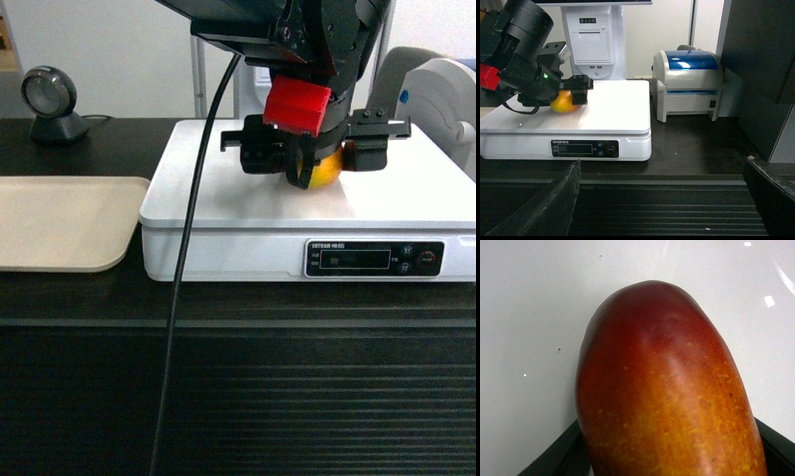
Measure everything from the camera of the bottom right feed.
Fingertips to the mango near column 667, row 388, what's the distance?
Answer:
4.4cm, roughly.
